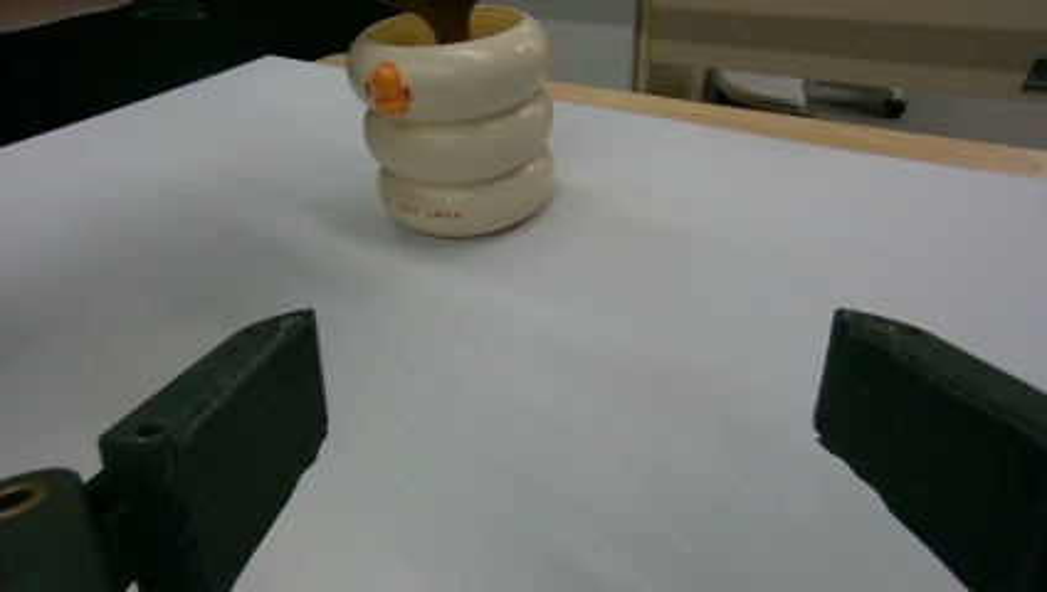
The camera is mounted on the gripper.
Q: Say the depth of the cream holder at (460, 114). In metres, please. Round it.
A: about 0.25 m
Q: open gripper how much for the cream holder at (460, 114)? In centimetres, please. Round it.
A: about 9 cm
